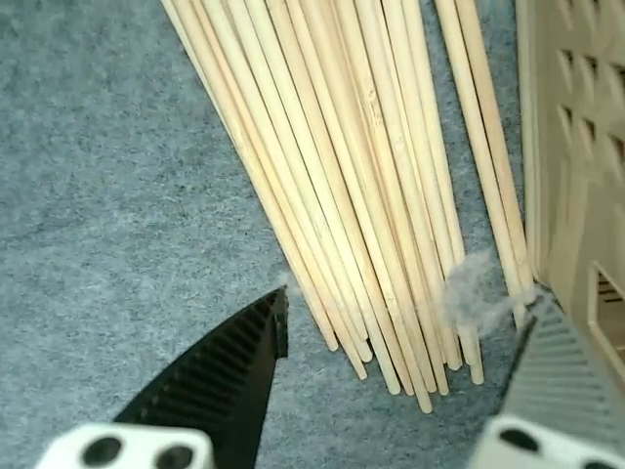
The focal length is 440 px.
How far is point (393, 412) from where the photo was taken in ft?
0.729

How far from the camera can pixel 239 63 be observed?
142 millimetres

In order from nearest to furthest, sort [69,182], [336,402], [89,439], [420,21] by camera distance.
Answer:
[89,439] → [420,21] → [69,182] → [336,402]

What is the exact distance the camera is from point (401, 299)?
18.3cm

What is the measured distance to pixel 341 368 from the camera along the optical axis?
209mm

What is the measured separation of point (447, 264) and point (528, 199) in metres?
0.038

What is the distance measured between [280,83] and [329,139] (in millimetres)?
25

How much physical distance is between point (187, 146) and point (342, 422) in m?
0.156

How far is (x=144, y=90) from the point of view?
153 mm

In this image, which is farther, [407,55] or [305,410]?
[305,410]

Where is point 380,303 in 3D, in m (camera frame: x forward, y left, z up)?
(0.183, -0.028, -0.029)

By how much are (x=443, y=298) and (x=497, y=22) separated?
0.104m

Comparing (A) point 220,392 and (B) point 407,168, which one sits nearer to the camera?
(A) point 220,392

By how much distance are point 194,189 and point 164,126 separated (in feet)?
0.082

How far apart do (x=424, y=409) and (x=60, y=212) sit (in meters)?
0.180

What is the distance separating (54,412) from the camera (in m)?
0.223

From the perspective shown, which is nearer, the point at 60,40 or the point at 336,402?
the point at 60,40

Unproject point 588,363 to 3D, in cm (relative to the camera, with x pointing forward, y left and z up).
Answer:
(9.1, -5.7, -2.7)

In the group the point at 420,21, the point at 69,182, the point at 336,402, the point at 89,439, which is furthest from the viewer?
the point at 336,402

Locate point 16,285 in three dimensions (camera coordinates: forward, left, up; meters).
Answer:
(0.190, 0.127, -0.022)

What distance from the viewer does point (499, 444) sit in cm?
7.0

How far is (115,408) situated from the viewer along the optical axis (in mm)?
222

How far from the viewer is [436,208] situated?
16.6 cm
